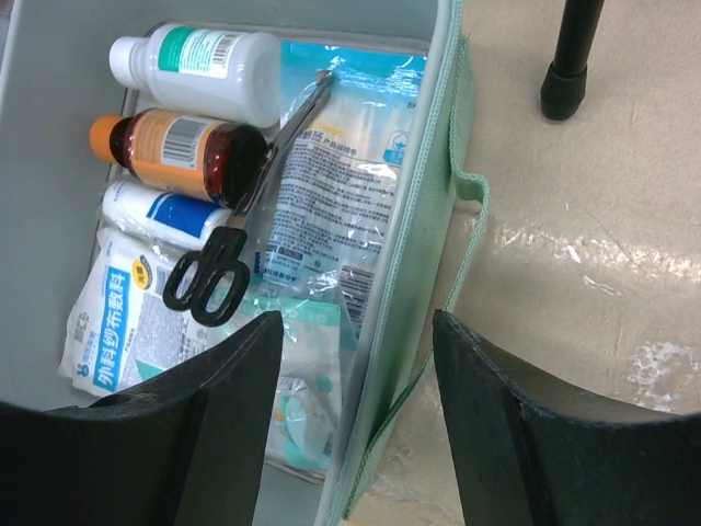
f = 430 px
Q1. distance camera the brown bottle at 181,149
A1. Approx. 0.214 m

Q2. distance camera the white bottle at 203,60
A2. Approx. 0.208 m

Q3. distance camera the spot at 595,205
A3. Approx. 0.200 m

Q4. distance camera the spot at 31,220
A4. Approx. 0.238 m

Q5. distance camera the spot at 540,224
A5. Approx. 0.207 m

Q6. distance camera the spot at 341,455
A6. Approx. 0.146 m

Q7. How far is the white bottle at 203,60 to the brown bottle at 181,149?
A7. Approx. 0.044 m

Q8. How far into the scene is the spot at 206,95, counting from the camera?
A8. Approx. 0.210 m

